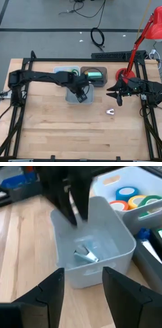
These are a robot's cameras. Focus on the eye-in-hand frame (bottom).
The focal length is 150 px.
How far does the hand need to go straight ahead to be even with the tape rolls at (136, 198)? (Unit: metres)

~0.321 meters

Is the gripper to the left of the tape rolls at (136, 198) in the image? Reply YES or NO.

YES

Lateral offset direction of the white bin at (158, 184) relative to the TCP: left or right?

right

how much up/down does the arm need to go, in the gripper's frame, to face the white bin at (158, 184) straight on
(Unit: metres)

up: 0.078 meters

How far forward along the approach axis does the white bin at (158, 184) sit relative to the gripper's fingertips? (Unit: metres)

~0.286 meters

